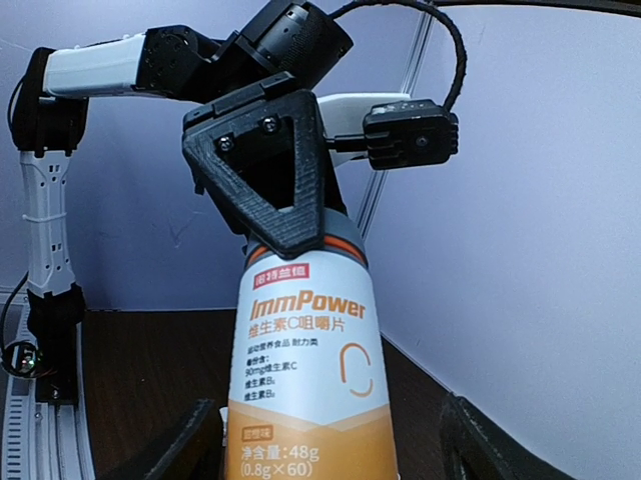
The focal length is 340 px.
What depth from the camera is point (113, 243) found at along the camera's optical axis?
61.0cm

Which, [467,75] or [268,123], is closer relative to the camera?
[268,123]

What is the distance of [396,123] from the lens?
175mm

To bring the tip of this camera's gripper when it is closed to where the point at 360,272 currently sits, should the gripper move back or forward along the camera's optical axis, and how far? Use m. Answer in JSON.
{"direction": "forward", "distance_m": 0.027}

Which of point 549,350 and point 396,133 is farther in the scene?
point 549,350

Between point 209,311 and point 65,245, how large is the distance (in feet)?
1.328

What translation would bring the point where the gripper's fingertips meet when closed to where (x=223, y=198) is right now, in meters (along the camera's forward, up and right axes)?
(0.039, 0.070, -0.042)

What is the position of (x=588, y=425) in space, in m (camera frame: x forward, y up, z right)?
(0.456, -0.370, 0.517)

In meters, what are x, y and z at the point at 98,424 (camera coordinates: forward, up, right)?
(0.351, -0.262, -0.317)

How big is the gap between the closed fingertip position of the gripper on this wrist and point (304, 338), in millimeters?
27

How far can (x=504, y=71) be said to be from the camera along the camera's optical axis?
66.9 cm

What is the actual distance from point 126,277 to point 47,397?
1.144ft

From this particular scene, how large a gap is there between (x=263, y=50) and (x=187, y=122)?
0.313 ft

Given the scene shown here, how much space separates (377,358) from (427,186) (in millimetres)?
797

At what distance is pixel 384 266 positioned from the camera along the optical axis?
0.928 m

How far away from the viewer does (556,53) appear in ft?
1.843

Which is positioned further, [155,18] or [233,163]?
[155,18]

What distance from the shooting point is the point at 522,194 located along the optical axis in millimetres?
639

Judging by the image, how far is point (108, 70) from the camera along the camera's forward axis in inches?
9.71

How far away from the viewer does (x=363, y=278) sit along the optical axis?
0.390 feet

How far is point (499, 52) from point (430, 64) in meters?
0.210

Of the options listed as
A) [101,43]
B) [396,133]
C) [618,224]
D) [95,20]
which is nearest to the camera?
[396,133]

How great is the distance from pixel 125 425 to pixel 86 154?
0.476 metres

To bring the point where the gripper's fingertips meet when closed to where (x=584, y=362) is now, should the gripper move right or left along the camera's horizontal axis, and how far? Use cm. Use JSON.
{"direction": "right", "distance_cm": 49.9}

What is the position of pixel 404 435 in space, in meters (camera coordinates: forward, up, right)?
(0.528, -0.356, 0.141)

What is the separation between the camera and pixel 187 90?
230 millimetres

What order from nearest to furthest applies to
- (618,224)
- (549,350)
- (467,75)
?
1. (618,224)
2. (549,350)
3. (467,75)
